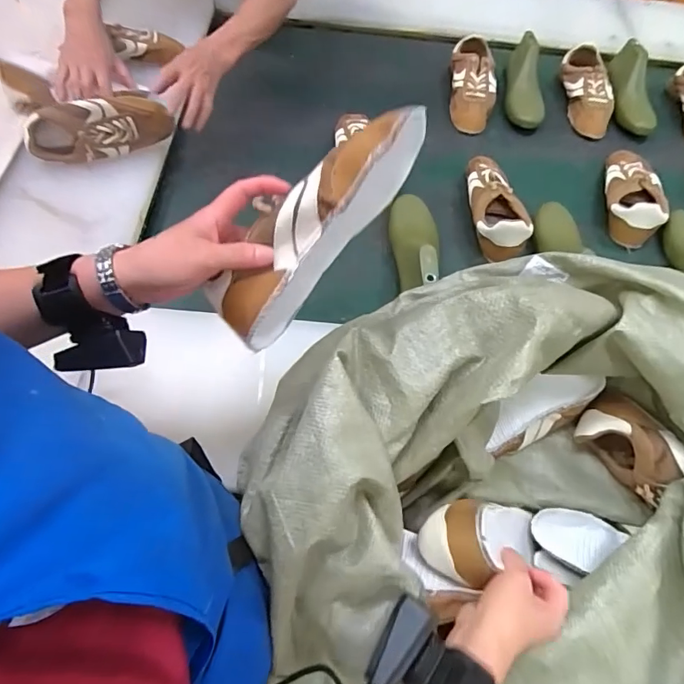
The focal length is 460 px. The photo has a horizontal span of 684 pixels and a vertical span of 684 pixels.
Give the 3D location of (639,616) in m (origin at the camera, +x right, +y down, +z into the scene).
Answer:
(0.264, 0.244, 0.411)

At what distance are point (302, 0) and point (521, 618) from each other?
127.0 centimetres

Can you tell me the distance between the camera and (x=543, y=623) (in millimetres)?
384

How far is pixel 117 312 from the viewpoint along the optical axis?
1.231 feet

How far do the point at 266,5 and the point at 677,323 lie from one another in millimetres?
879

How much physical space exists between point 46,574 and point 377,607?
30.6 centimetres

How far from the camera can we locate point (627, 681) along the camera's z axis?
40.3 centimetres

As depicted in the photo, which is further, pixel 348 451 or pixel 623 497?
pixel 623 497

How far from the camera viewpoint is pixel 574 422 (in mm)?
604

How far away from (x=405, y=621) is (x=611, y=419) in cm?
36.5

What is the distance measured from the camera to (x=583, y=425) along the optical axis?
0.580 metres

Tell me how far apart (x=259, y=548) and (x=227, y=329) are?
323mm

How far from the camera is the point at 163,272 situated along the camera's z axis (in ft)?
1.137

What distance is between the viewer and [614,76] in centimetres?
106.3

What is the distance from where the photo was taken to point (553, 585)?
0.412 m

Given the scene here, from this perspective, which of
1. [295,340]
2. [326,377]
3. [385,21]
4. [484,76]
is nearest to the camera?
[326,377]

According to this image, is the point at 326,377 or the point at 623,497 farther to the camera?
the point at 623,497

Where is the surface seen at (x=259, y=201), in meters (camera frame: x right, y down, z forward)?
(-0.074, -0.127, 0.415)

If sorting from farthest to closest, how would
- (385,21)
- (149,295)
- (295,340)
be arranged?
1. (385,21)
2. (295,340)
3. (149,295)

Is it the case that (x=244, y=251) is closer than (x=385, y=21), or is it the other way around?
(x=244, y=251)

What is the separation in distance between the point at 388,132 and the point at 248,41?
0.667 m

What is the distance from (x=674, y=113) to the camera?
42.83 inches

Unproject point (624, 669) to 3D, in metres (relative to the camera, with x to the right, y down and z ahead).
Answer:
(0.247, 0.287, 0.405)
